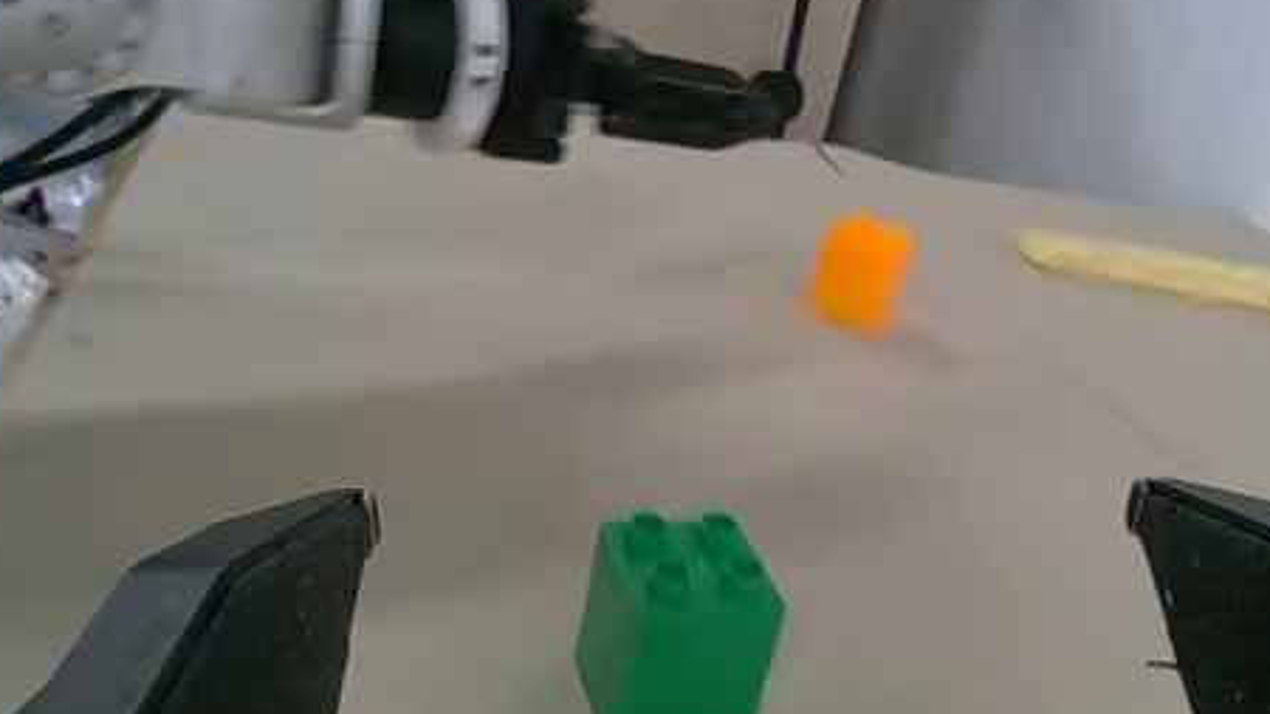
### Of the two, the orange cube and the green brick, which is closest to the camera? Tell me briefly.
The green brick.

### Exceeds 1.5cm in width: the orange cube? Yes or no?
yes

